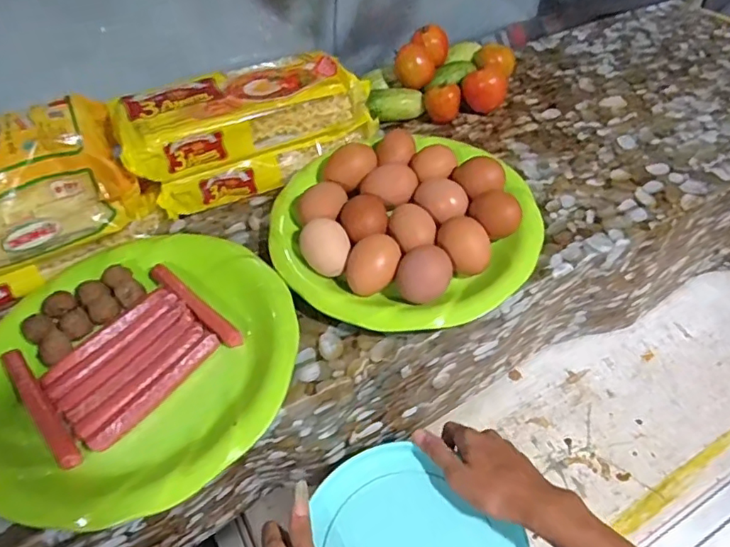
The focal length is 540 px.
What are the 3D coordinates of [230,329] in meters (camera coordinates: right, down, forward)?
(-0.106, 0.044, 0.437)

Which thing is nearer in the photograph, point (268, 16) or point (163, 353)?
point (163, 353)

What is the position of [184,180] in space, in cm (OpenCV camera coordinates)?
(-16.6, -8.6, 51.0)

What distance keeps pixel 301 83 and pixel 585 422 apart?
48.1cm

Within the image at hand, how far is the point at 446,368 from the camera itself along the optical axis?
1.643ft

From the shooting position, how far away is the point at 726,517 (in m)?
0.540

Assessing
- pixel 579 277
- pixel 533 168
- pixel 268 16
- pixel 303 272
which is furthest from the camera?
pixel 268 16

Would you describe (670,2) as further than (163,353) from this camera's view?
Yes

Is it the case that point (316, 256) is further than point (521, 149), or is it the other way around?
point (521, 149)

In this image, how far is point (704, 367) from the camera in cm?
64.2

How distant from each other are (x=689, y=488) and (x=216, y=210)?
22.46 inches

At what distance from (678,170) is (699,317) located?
24.1 cm

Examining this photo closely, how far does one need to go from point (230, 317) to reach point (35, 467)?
16.5 centimetres

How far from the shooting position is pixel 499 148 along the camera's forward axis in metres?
0.588

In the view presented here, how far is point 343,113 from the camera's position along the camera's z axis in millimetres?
557

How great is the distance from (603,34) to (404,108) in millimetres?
349

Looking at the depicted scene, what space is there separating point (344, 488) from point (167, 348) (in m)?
0.195

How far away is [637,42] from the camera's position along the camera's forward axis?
727 millimetres

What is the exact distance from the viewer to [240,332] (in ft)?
1.436

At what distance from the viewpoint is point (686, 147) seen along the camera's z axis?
1.901 feet

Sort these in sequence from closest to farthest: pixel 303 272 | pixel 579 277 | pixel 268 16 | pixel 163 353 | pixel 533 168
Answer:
pixel 163 353 → pixel 303 272 → pixel 579 277 → pixel 533 168 → pixel 268 16

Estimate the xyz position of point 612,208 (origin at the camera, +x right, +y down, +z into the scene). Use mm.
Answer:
(245, -64, 524)

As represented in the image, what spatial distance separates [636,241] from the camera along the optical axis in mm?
507
